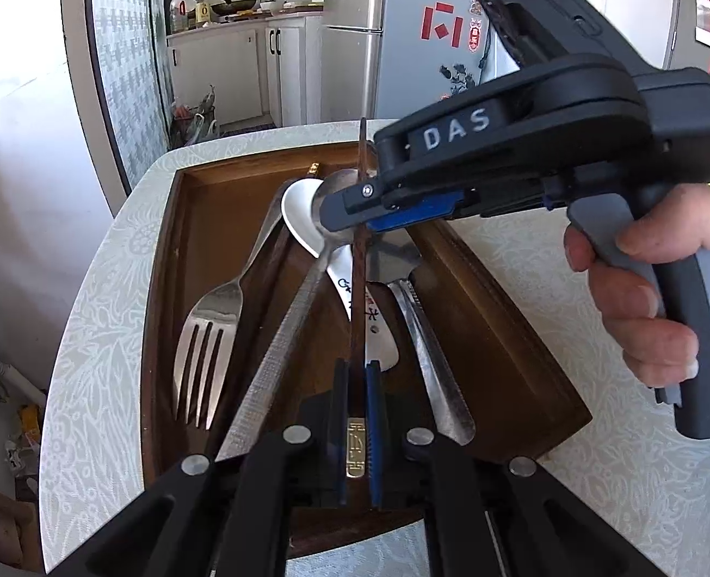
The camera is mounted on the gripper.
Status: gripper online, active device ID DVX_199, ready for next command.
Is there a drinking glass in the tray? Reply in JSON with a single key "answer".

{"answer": "no"}

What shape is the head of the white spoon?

It is a rounded oval.

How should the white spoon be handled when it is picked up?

Grip it gently by its handle and avoid knocking it against the metal utensils, since it could chip.

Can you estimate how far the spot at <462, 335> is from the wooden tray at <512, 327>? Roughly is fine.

26mm.

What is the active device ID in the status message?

The active device ID is DVX_199.

